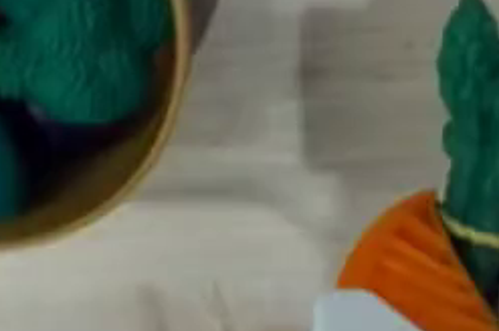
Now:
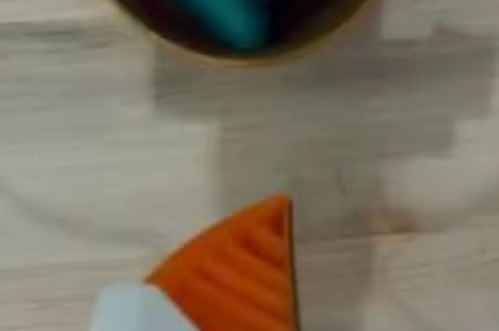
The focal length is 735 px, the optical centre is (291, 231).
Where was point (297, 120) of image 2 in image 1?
[151, 231]
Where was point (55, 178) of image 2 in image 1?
out of view
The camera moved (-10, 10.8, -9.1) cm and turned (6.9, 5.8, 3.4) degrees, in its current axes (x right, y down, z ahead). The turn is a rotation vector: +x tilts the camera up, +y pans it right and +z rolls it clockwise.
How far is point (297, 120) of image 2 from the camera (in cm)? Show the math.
Same point in image 1: (151, 231)
Lens distortion: small
Without the rotation = (151, 231) rotated by (-6.9, -5.8, -3.4) degrees = (74, 332)
Shift in x = 74 - 297 = -223 px
Pixels from centre = 74 - 291 = -217 px
Depth = (focal length * move right - pixels from centre * move ahead) / shift = (735 * (-10) - (-217) * (-9.1)) / (-223) = (-7350 - 1974.7) / (-223) = -9324.7 / (-223) = 41.8 cm
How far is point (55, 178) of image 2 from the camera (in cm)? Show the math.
Same point in image 1: out of view, so can't triangulate
Depth by eye ≈ 41.4 cm
